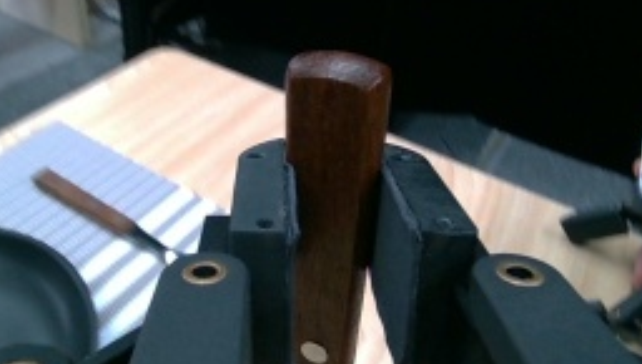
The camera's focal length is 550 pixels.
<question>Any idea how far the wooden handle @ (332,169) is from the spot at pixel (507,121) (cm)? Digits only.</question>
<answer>108.2</answer>
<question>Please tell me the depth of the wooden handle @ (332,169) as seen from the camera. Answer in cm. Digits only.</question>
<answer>9.2</answer>
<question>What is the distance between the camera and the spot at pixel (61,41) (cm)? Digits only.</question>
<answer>194.7</answer>
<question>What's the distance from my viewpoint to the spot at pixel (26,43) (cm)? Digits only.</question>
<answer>191.5</answer>
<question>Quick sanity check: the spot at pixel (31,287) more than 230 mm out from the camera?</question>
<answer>Yes</answer>
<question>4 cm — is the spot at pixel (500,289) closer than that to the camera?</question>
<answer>No</answer>
